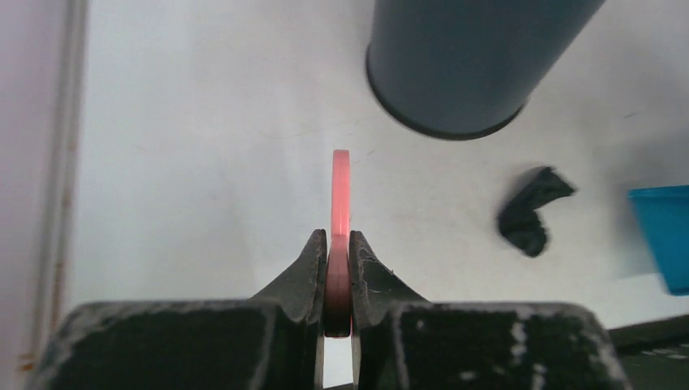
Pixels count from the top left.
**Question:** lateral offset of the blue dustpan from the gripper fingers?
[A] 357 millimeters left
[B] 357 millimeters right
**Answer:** [B]

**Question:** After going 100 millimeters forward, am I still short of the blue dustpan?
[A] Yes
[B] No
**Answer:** [A]

